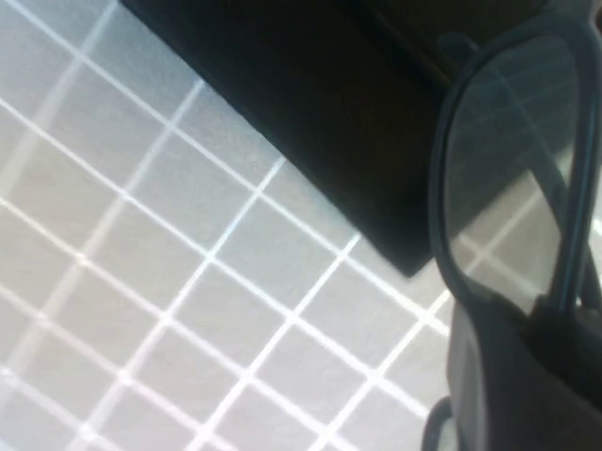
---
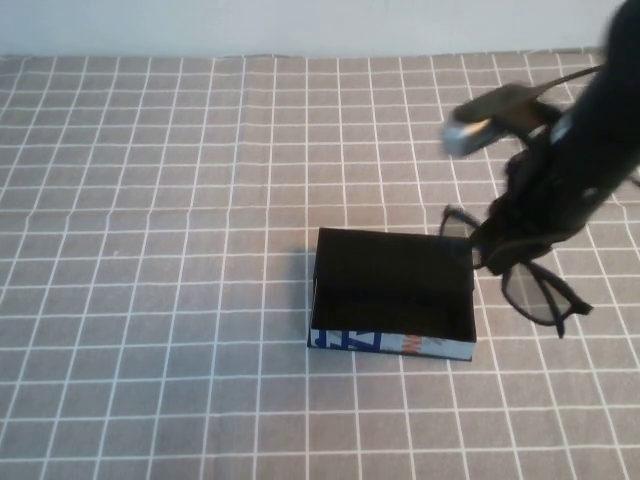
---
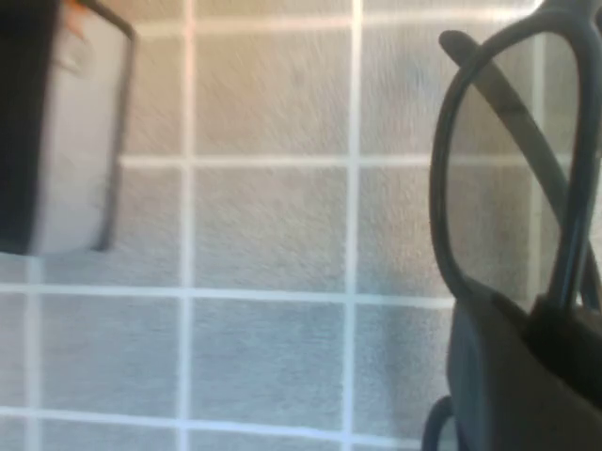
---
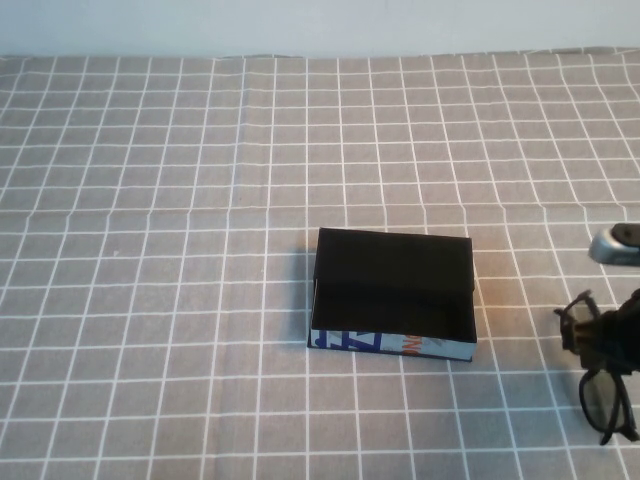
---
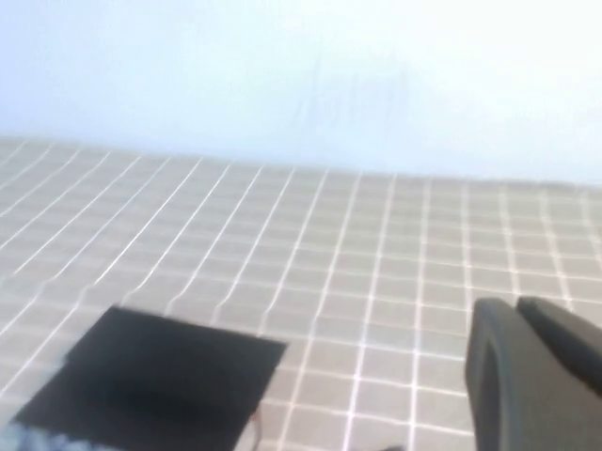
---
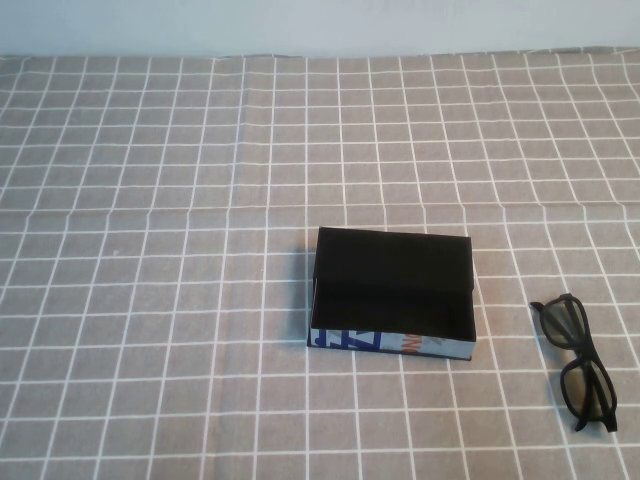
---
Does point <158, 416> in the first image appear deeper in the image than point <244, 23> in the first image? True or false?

True.

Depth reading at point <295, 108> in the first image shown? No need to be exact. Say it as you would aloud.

Twenty-two centimetres.

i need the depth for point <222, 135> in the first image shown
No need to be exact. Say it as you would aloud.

Twenty-six centimetres.

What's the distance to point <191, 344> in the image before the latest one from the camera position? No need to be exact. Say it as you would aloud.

Forty-eight centimetres.

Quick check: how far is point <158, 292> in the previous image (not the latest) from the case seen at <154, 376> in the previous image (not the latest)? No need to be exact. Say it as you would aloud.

Seventeen centimetres.

